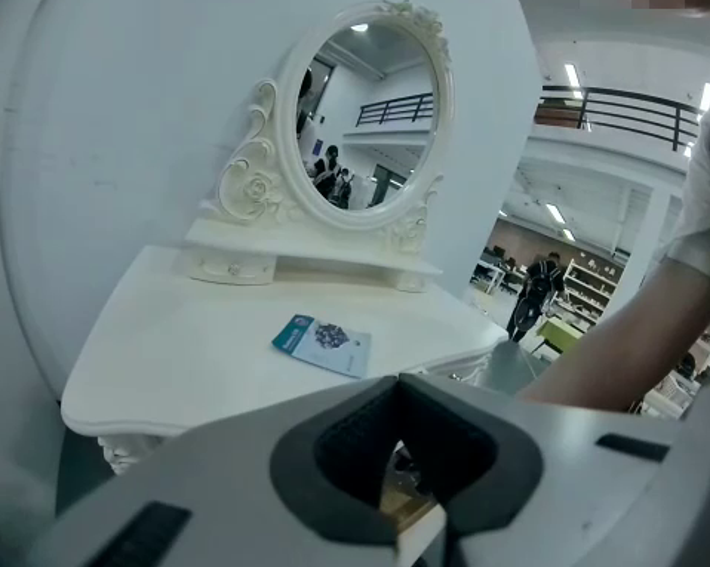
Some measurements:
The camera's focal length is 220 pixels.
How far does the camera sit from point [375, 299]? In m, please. Maybe 0.605 m.
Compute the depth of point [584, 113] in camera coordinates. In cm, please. Roughly 145.0 cm.
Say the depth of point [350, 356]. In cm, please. The camera is 36.6 cm from point [350, 356].
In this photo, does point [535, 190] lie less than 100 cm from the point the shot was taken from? no
